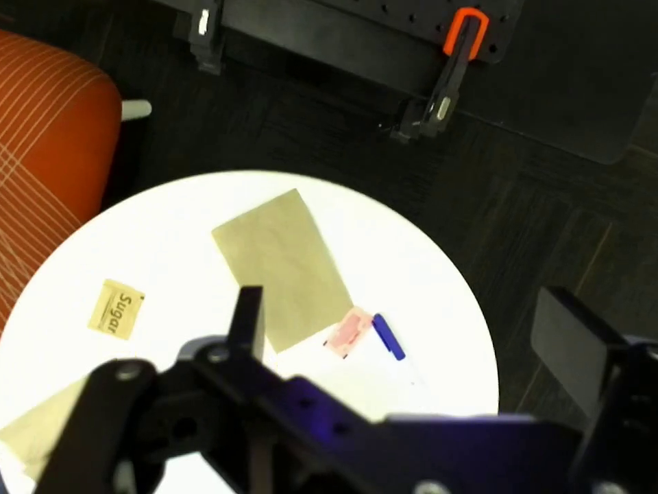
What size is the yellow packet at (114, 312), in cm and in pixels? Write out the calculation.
True size ~ 5.9 cm
Opposite edges: (107, 334), (125, 285)
Apparent size = sqrt((125 - 107)**2 + (334 - 285)**2) = 52 px
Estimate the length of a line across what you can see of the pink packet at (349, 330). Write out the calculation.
True size ~ 6.0 cm
Opposite edges: (333, 351), (365, 312)
Apparent size = sqrt((365 - 333)**2 + (351 - 312)**2) = 50 px
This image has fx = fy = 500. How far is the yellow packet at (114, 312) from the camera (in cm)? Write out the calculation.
Depth = focal length * true size / apparent size = 500 * 5.9 / 52 = 56.7 cm
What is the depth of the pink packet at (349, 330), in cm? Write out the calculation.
Depth = focal length * true size / apparent size = 500 * 6.0 / 50 = 60.0 cm
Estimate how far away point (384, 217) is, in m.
0.567
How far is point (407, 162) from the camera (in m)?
1.303
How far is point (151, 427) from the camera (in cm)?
10.6
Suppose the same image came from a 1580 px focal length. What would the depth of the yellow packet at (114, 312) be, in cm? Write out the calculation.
Depth = focal length * true size / apparent size = 1580 * 5.9 / 52 = 179.3 cm
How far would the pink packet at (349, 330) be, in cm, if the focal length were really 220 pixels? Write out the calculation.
Depth = focal length * true size / apparent size = 220 * 6.0 / 50 = 26.4 cm
